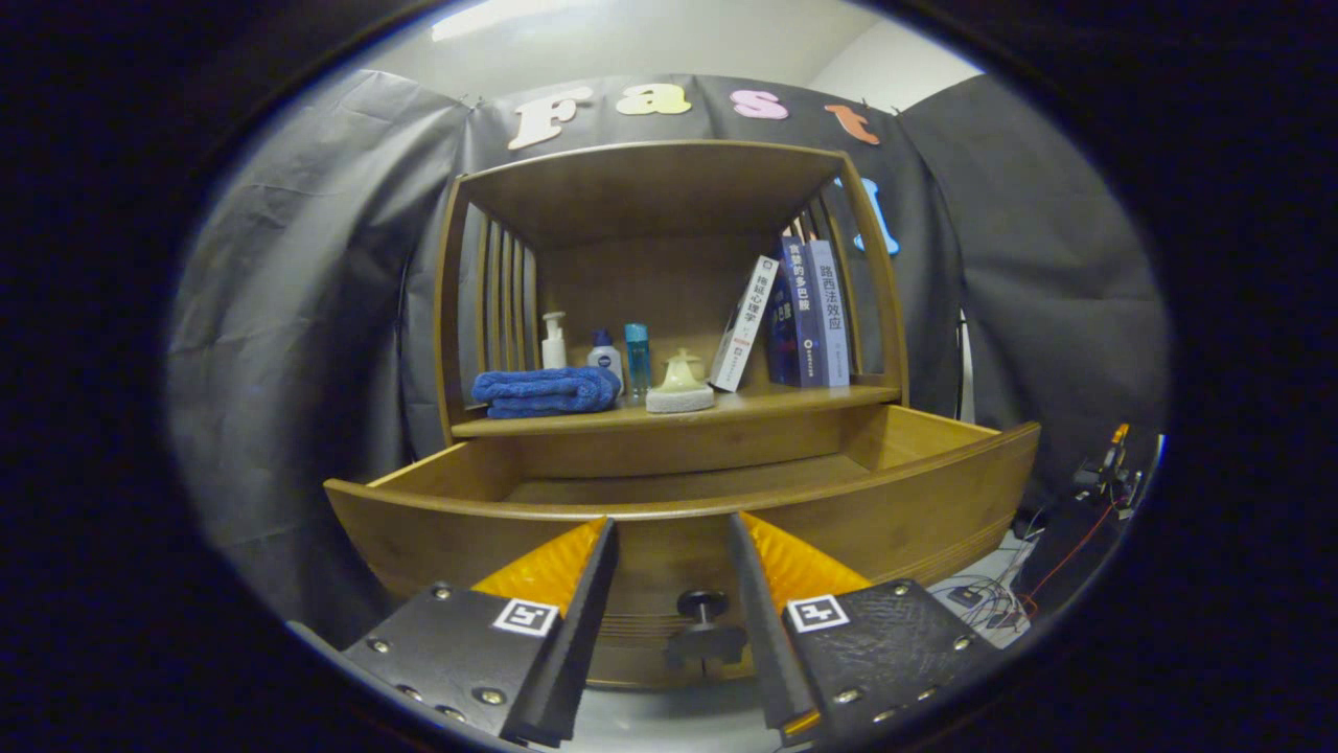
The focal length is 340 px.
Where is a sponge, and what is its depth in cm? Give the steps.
Location: (685, 401)
Edge pixels: (646, 402), (713, 398)
Size in the image = √((713 − 646)² + (402 − 398)²) = 67 px
True size ≈ 7.0 cm
Depth = focal length × true size / size in the image = 340 × 7.0 / 67 = 35.5 cm
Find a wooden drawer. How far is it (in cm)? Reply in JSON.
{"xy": [894, 489], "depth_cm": 14.8}
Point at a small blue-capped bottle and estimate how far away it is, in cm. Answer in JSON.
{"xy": [633, 333], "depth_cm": 58.8}
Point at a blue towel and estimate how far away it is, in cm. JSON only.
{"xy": [555, 390], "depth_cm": 38.0}
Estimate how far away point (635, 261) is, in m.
0.667
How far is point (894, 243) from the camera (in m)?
0.723
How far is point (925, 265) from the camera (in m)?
0.735
